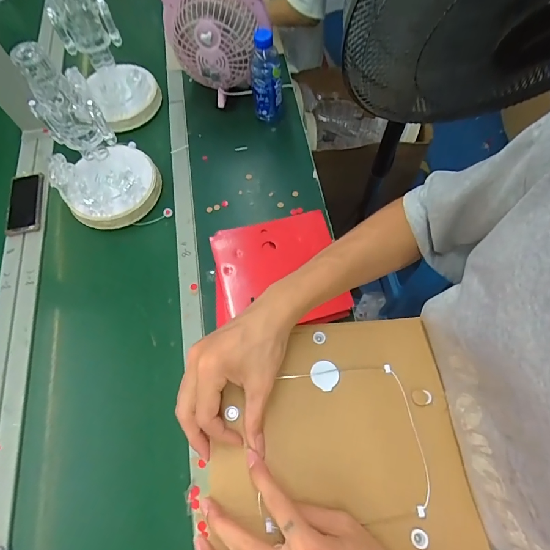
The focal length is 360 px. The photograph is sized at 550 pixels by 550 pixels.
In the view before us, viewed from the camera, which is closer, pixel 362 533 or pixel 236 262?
pixel 362 533

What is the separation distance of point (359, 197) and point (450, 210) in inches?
35.47

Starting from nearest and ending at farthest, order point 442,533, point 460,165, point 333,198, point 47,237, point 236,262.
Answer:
point 442,533 < point 236,262 < point 47,237 < point 333,198 < point 460,165

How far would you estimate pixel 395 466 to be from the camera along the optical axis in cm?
30.9

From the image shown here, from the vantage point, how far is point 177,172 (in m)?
0.901

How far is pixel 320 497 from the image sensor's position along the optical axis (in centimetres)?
29.8

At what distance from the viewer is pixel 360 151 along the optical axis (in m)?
1.122

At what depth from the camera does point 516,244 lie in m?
0.239

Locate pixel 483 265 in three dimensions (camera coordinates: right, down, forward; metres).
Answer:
(0.159, -0.007, 0.276)

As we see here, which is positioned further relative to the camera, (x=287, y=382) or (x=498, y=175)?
(x=287, y=382)

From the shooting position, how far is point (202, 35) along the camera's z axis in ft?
2.646

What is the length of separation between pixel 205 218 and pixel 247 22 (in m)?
0.470

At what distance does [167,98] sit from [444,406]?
40.25 inches

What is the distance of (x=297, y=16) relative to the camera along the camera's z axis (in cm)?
102.6

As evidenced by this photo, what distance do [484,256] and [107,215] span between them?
757 mm

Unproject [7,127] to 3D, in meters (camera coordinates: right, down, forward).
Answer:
(-0.911, -0.502, 1.232)

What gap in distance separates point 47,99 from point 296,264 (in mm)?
532

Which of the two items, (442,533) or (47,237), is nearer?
(442,533)

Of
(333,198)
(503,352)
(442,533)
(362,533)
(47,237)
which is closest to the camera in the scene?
(503,352)

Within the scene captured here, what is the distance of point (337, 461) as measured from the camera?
310 mm

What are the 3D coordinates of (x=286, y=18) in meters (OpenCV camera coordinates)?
(0.035, -0.743, 1.051)

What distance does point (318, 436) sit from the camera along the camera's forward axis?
32.1 cm

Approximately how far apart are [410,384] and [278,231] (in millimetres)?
466
